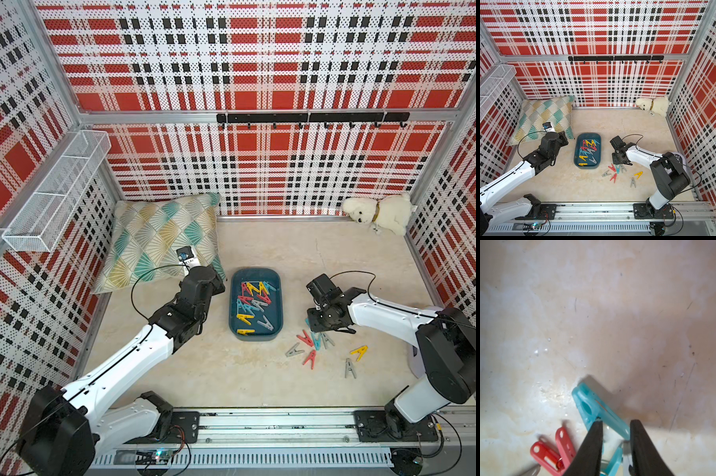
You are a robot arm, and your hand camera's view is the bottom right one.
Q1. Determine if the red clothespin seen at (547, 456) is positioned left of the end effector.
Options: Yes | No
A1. Yes

